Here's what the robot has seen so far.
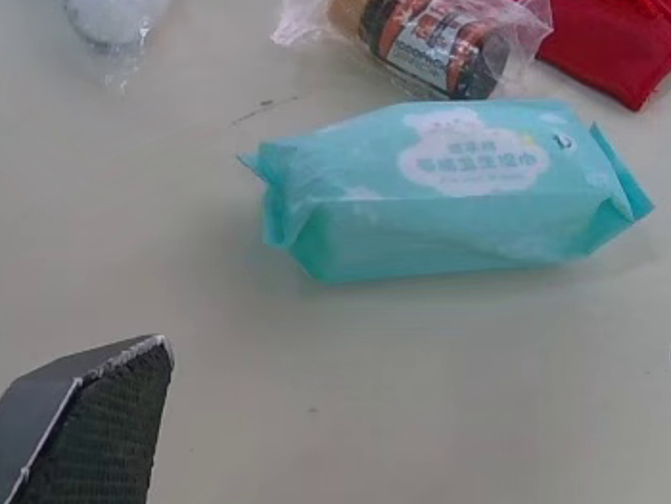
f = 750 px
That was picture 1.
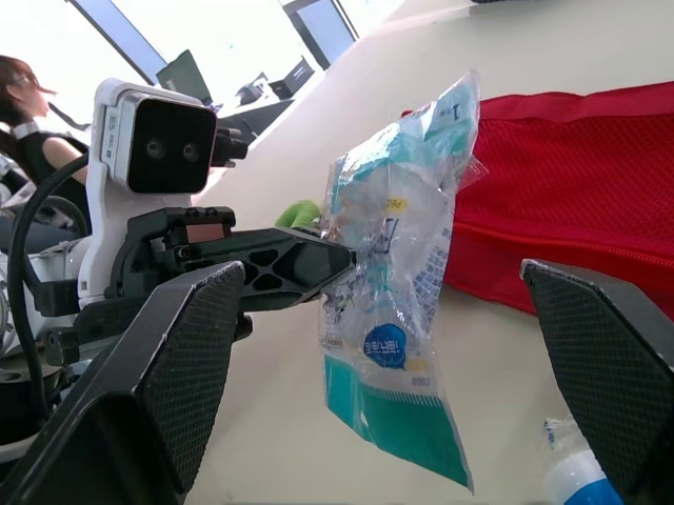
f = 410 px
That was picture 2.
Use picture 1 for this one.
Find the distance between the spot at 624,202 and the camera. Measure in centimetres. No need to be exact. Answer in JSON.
{"value_cm": 20}
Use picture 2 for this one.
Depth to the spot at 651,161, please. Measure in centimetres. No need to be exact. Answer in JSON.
{"value_cm": 23}
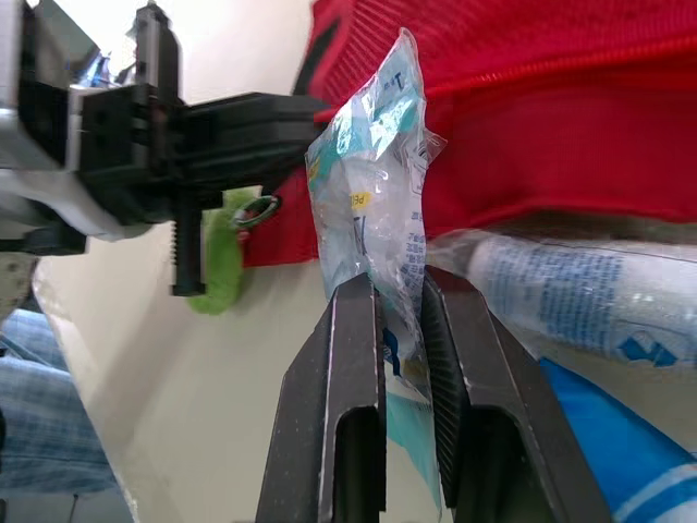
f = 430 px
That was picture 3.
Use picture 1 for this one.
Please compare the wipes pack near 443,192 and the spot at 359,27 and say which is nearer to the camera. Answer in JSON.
{"value": "wipes pack near 443,192"}
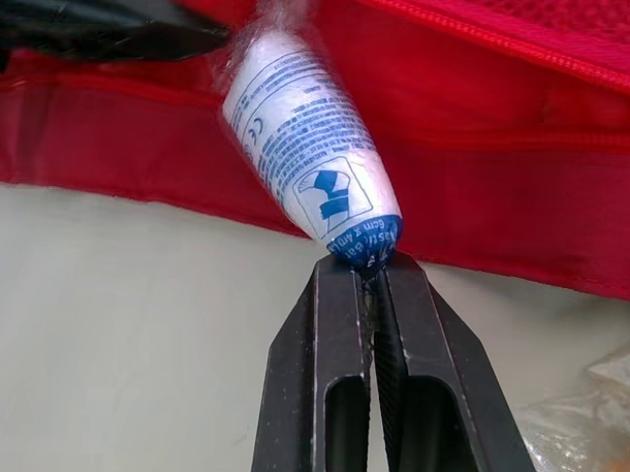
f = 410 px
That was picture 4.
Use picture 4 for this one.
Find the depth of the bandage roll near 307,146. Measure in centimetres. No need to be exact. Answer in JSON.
{"value_cm": 9}
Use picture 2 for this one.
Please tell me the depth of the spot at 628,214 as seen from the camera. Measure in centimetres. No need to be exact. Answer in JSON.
{"value_cm": 22}
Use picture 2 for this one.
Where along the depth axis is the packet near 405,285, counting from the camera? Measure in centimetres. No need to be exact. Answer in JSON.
{"value_cm": 13}
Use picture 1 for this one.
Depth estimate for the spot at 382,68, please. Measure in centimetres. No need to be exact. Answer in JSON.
{"value_cm": 27}
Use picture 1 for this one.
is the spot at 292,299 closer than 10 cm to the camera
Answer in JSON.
{"value": false}
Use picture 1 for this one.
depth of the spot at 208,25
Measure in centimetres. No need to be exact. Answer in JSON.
{"value_cm": 29}
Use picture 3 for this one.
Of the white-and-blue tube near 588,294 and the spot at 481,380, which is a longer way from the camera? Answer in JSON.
{"value": "white-and-blue tube near 588,294"}
